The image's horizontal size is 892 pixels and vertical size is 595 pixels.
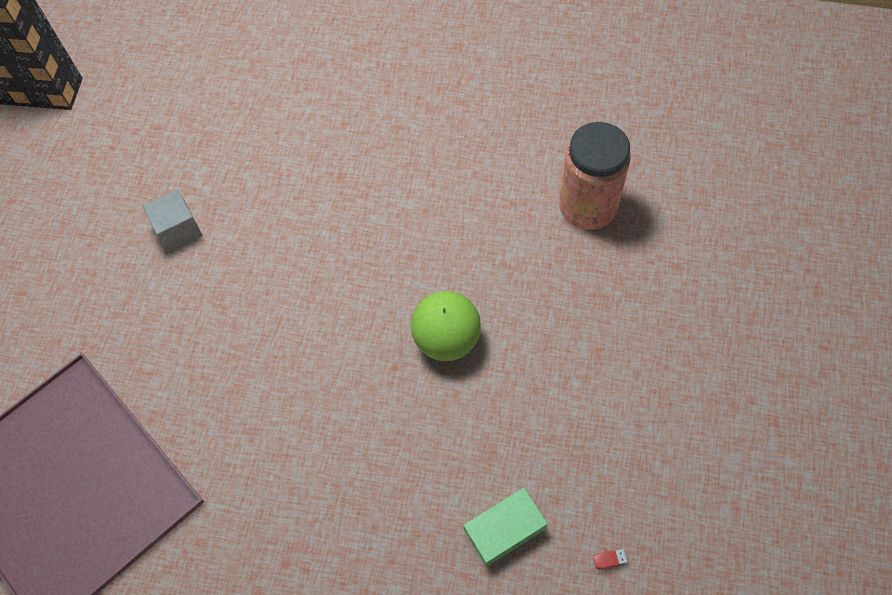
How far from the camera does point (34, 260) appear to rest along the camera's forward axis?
3.774 feet

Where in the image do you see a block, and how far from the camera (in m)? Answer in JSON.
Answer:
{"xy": [505, 526], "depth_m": 0.963}

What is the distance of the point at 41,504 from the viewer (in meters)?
1.014

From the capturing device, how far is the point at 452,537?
0.985 metres

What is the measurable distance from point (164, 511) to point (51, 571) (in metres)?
0.129

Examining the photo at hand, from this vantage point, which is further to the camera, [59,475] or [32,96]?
[32,96]

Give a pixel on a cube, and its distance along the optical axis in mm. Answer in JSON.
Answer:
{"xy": [172, 220], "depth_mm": 1113}

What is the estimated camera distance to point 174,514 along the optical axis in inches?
39.51

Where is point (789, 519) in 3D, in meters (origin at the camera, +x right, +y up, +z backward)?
(0.364, -0.235, -0.980)

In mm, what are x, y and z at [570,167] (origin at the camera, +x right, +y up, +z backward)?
(141, 147, -1047)

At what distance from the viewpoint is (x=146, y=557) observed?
988mm

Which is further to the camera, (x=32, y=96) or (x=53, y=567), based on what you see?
(x=32, y=96)

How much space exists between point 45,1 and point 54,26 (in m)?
0.052

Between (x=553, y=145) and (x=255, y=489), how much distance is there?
565 mm

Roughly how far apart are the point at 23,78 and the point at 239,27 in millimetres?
292

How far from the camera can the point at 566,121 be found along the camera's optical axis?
1.211 m

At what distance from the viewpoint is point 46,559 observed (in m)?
0.988

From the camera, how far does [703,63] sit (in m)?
1.244

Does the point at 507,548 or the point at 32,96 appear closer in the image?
the point at 507,548
